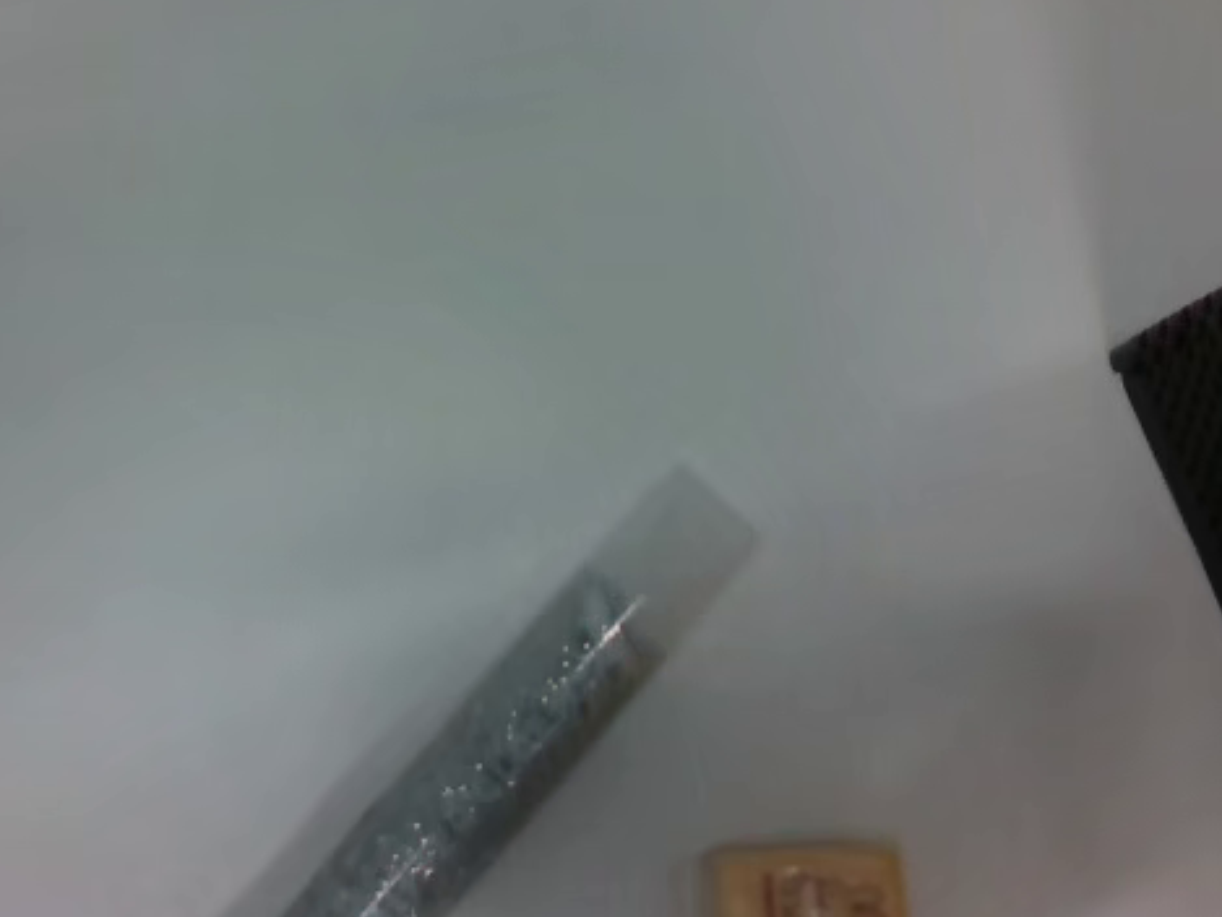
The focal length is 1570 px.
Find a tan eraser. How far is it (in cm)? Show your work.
Position in the image: (811, 902)
Endpoints: (707, 893), (908, 893)
Apparent size = 908 - 707 = 201 px
Physical size ≈ 2.3 cm
Depth = focal length * physical size / apparent size = 1570 * 2.3 / 201 = 18.0 cm
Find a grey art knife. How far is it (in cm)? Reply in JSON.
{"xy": [498, 782], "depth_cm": 18.4}
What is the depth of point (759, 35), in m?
0.22
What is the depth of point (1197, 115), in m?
0.21
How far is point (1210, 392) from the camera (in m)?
0.18
